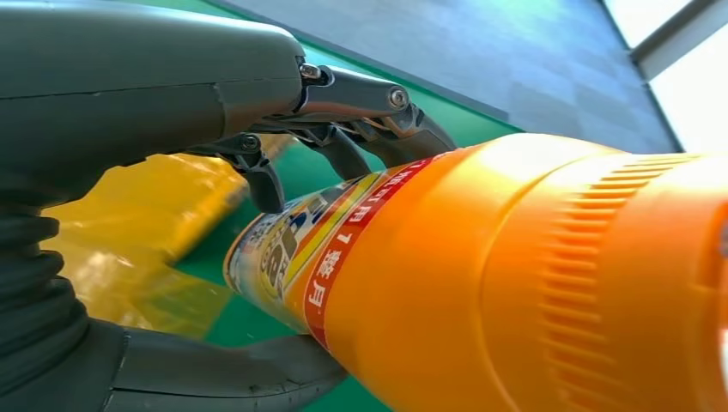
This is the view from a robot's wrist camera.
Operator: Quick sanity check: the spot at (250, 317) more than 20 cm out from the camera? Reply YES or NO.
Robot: YES
